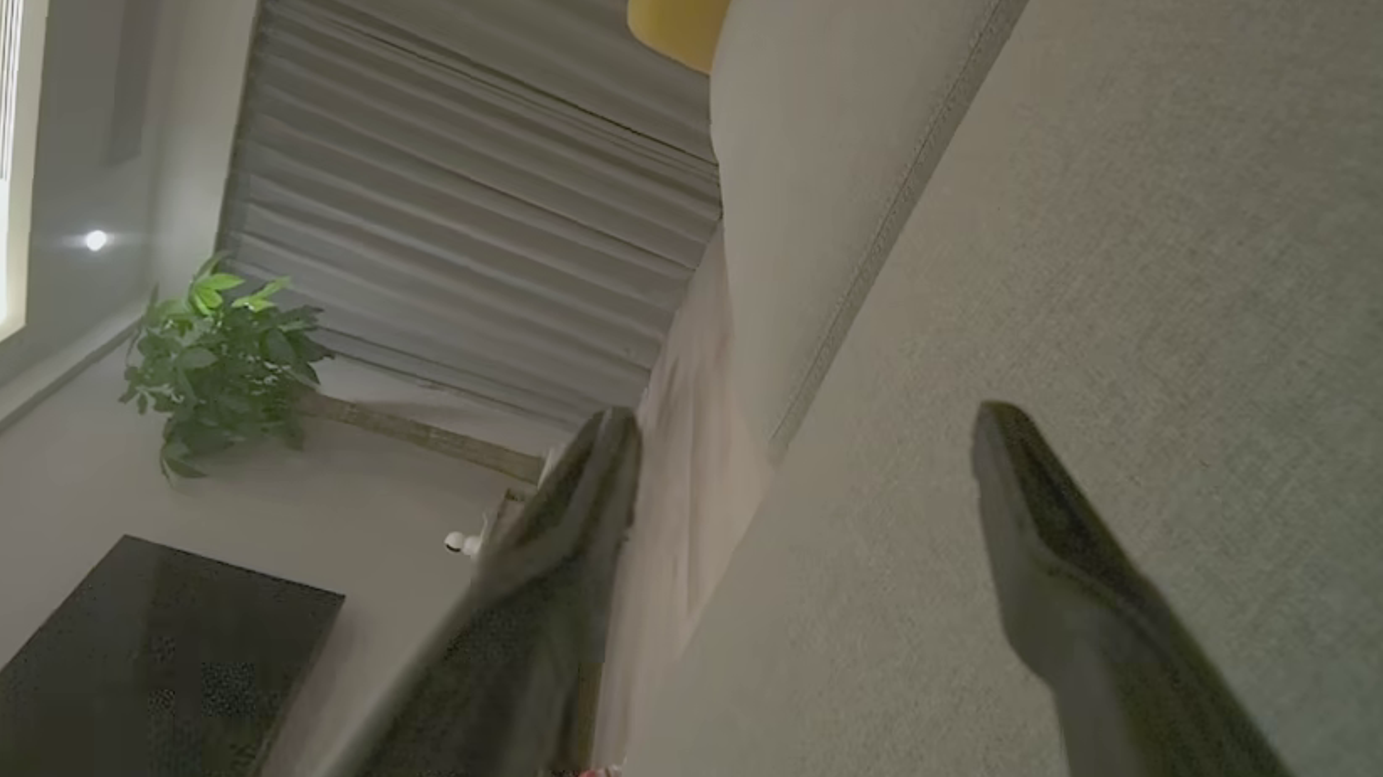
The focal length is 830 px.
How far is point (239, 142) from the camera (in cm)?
359.0
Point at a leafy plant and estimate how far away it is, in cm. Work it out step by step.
Position in the image: (222, 352)
Edges: (187, 477), (251, 289)
Apparent size = √((251 − 187)² + (477 − 289)²) = 199 px
True size ≈ 75.5 cm
Depth = focal length × true size / apparent size = 830 × 75.5 / 199 = 314.9 cm
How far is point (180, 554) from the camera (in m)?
2.653
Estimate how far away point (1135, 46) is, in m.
0.262
